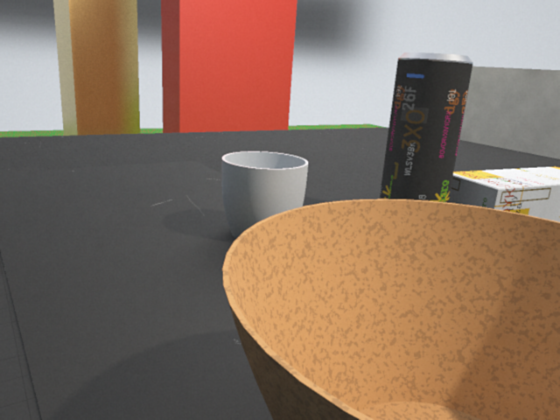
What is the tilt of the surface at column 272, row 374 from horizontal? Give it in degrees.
74

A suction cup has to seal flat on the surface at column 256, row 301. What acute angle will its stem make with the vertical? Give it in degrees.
70

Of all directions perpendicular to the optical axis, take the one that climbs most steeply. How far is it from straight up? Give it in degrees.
17

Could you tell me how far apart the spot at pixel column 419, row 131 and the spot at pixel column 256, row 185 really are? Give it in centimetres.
12.6

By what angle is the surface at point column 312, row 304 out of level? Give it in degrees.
66

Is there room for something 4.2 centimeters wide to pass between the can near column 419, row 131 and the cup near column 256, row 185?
yes

